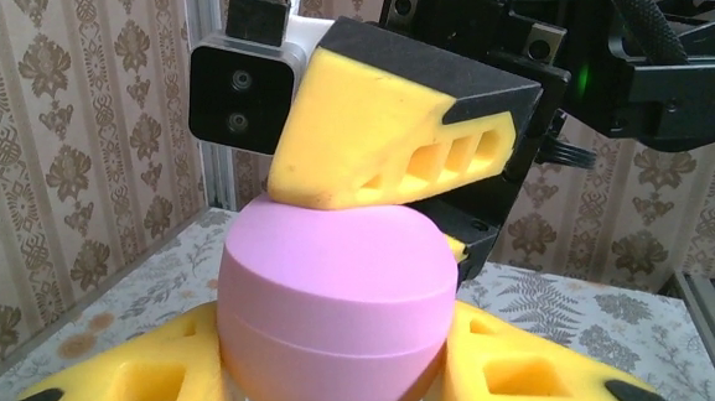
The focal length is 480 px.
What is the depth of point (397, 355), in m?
0.066
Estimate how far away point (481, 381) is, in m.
0.064
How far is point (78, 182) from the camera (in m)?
0.619
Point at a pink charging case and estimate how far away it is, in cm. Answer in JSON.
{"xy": [336, 300], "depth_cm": 6.4}
